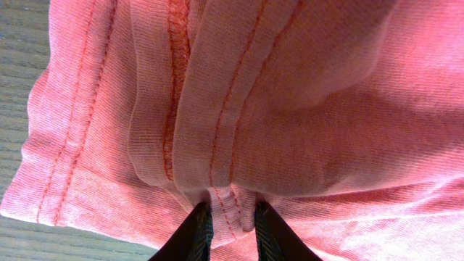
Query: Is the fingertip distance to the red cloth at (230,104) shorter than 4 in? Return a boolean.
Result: True
